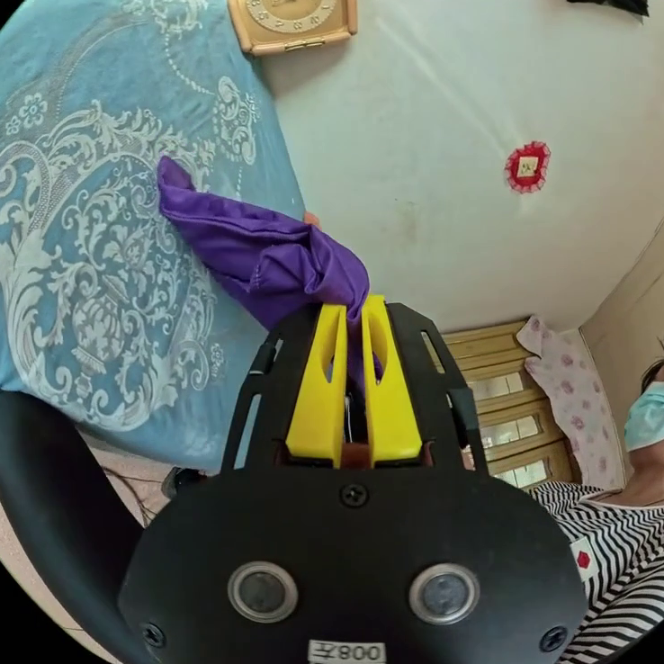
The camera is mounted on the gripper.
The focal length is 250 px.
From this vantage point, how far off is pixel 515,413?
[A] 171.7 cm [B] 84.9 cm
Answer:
A
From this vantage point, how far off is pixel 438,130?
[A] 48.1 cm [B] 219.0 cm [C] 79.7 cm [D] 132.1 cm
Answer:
C
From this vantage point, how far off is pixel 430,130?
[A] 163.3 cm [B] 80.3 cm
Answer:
B
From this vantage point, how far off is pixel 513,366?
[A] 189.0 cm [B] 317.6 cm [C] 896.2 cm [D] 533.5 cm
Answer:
A
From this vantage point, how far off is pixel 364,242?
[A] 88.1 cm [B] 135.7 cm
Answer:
B
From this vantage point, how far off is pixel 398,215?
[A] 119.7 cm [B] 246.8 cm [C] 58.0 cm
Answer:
A
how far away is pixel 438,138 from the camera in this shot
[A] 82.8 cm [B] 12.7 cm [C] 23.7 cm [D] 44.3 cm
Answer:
A
